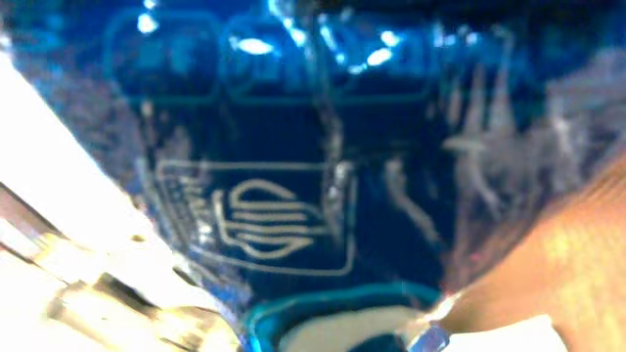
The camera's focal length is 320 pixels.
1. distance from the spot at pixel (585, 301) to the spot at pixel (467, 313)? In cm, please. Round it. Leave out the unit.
12
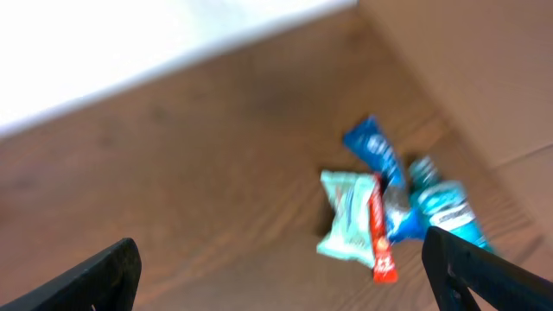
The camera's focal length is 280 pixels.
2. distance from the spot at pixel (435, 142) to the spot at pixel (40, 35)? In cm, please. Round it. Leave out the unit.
61
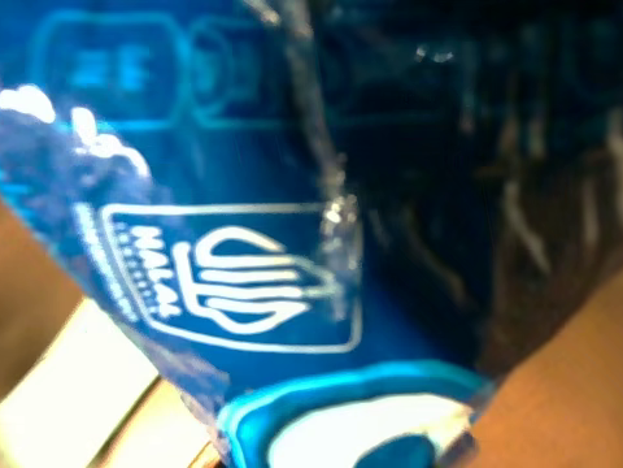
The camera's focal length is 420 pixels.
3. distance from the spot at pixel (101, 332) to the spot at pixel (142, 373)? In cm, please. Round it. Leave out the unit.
4
